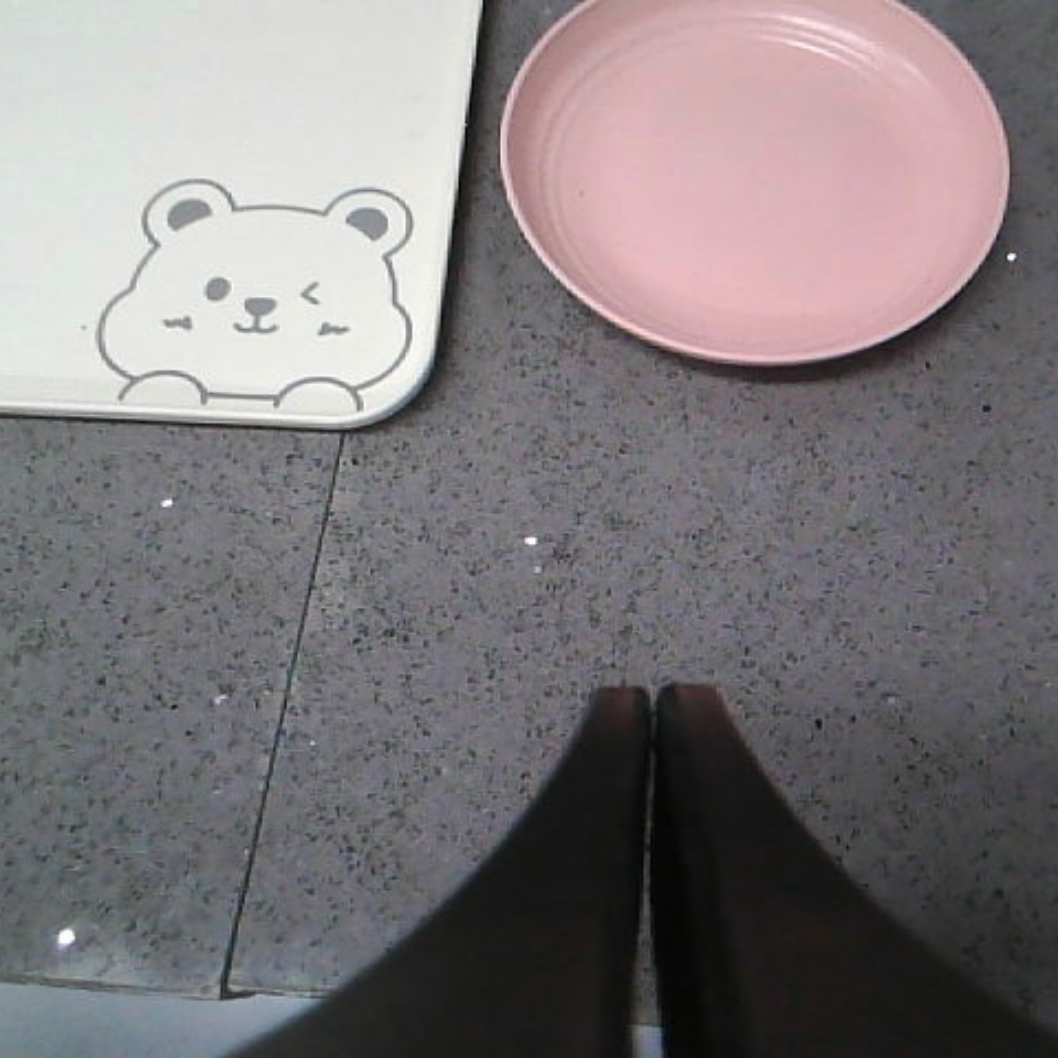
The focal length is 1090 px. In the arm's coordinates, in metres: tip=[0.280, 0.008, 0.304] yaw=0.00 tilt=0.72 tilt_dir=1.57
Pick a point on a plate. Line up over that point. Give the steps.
Plate: at (768, 181)
Where the gripper would land: (635, 852)
Gap right in the image: about 0.049 m
Gap up in the image: about 0.262 m
Image right, in the arm's axes = (cos(yaw), sin(yaw)) = (cos(0.00), sin(0.00)) = (1.000, 0.000)
Image up, in the arm's axes = (-sin(yaw), cos(yaw)) = (0.000, 1.000)
Move = gap right * image right + gap up * image up = 0.049 * (1.000, 0.000) + 0.262 * (0.000, 1.000) = (0.049, 0.262) m
New position = tip + move = (0.280, 0.008) + (0.049, 0.262) = (0.329, 0.270) m
Length of the move = sqrt(0.049^2 + 0.262^2) = 0.267 m
Lined up already (within 0.02 m)? 0.267 >= 0.02, so no
